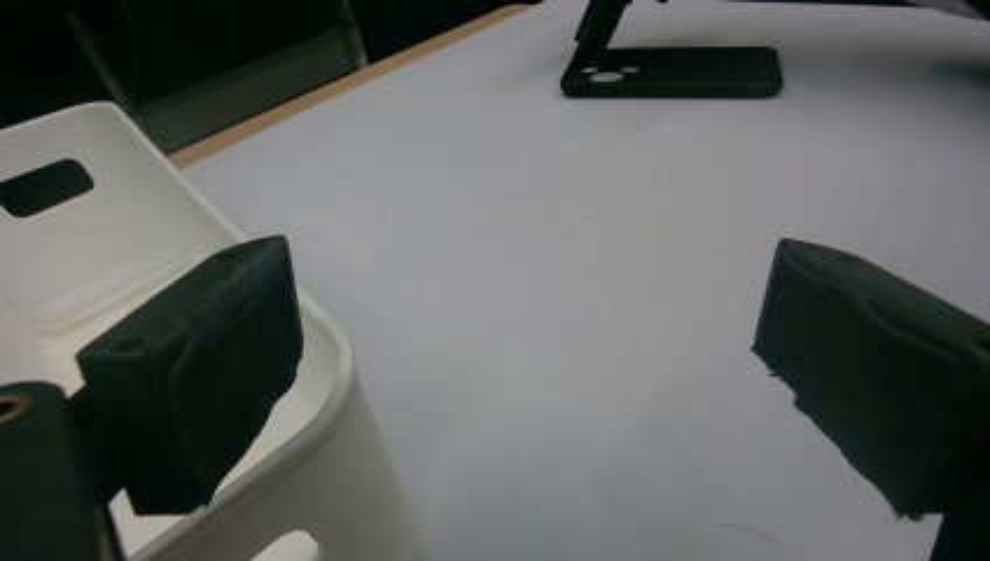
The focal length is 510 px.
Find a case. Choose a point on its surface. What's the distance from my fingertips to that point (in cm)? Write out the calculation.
Where the fingertips would meet: pixel (539, 289), depth ≈ 11.2 cm
Case: pixel (678, 73), depth ≈ 41.0 cm
Forward = object depth − fingertip depth = 41.0 − 11.2 = 29.8 cm
Right of the fingertips ≈ 13.9 cm
Down from the fingertips ≈ -17.0 cm
Total distance = √(forward² + right² + down²) = √(29.8² + 13.9² + (-17.0)²) = 37.0 cm
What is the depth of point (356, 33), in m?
1.73
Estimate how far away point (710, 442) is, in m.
0.18
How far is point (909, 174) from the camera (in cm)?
28.5
